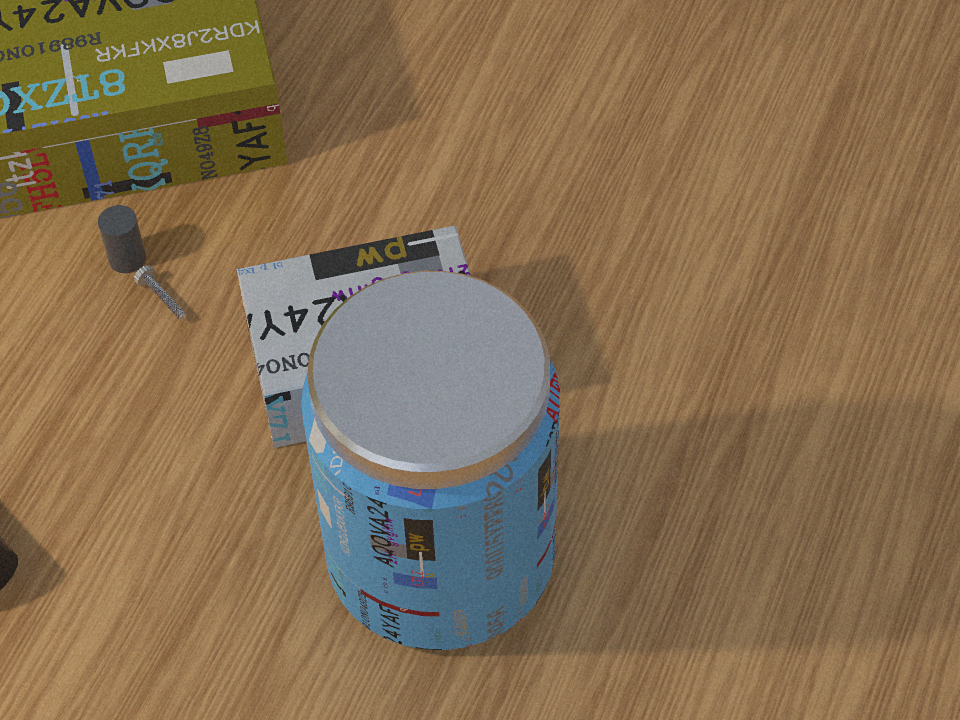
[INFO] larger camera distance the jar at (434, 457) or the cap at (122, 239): The cap.
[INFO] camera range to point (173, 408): 33 in.
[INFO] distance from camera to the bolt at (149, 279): 34 in.
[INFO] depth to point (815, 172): 35 in.
